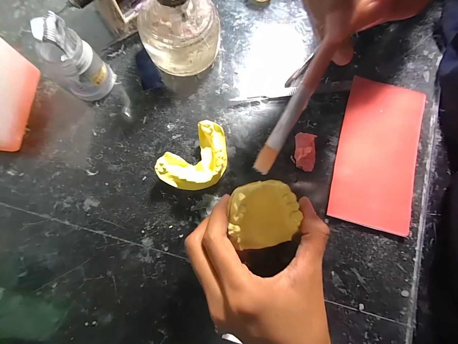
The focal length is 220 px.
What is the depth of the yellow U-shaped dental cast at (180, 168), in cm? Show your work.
Edge pixels: (163, 181), (222, 128)
Physical span ~ 7.4 cm
Apparent span = sqrt((222 - 163)**2 + (181 - 128)**2) = 79 px
Depth = focal length * physical span / apparent span = 220 * 7.4 / 79 = 20.6 cm
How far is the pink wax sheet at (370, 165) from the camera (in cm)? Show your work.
Edge pixels: (392, 85), (369, 228)
Physical span ~ 14.4 cm
Apparent span = sqrt((392 - 369)**2 + (228 - 85)**2) = 145 px
Depth = focal length * physical span / apparent span = 220 * 14.4 / 145 = 21.8 cm
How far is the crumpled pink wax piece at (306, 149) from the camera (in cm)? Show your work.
Edge pixels: (307, 133), (304, 171)
Physical span ~ 3.7 cm
Apparent span = sqrt((307 - 304)**2 + (171 - 133)**2) = 38 px
Depth = focal length * physical span / apparent span = 220 * 3.7 / 38 = 21.4 cm
